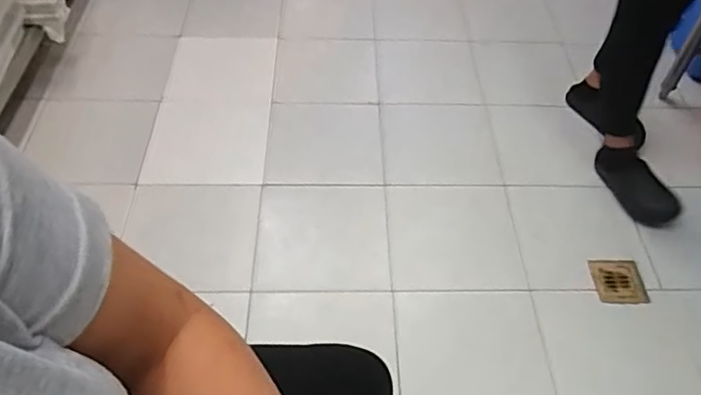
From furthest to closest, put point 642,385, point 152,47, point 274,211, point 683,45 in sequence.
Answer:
1. point 152,47
2. point 683,45
3. point 274,211
4. point 642,385

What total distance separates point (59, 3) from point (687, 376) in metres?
1.759

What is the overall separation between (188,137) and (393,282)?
827 millimetres

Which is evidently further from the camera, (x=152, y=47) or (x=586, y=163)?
(x=152, y=47)

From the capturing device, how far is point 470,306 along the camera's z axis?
47.05 inches

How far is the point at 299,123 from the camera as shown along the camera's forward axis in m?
1.650

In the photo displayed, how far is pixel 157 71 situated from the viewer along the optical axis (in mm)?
1820

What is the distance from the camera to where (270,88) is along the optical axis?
66.60 inches

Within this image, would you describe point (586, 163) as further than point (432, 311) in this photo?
Yes

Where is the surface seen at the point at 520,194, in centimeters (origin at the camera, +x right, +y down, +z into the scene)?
(42.7, -0.7, 141.5)

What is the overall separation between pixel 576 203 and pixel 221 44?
3.831 feet

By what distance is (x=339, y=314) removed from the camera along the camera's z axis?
46.43 inches

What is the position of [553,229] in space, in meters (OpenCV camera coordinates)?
(0.492, 0.078, 1.358)

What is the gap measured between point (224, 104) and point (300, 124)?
0.806ft

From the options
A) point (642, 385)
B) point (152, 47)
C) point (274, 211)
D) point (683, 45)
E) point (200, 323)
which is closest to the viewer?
point (200, 323)

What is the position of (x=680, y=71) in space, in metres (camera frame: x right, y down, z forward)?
(0.979, -0.374, 1.660)

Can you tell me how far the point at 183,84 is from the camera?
5.756ft

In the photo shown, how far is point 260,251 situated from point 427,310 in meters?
0.418

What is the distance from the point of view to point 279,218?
1362mm

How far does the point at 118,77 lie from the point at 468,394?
4.762ft

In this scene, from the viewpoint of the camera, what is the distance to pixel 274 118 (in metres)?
1.666

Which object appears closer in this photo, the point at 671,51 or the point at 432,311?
the point at 432,311

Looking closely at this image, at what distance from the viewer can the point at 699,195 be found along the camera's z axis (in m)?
1.441
